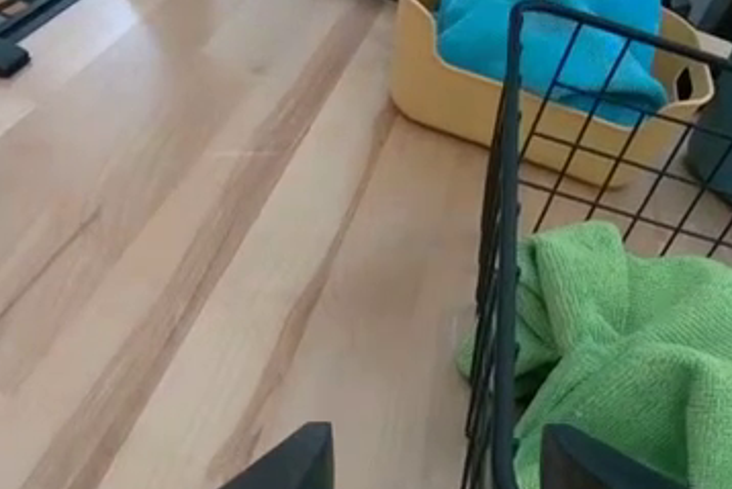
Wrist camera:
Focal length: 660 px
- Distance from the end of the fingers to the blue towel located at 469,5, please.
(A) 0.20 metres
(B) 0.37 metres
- (B)
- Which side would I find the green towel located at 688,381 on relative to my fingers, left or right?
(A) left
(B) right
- (B)
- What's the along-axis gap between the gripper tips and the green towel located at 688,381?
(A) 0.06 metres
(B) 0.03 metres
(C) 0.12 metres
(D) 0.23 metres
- (C)
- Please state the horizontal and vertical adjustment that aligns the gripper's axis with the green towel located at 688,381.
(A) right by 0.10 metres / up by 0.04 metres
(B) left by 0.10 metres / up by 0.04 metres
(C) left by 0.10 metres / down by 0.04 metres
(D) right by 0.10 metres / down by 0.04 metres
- (D)
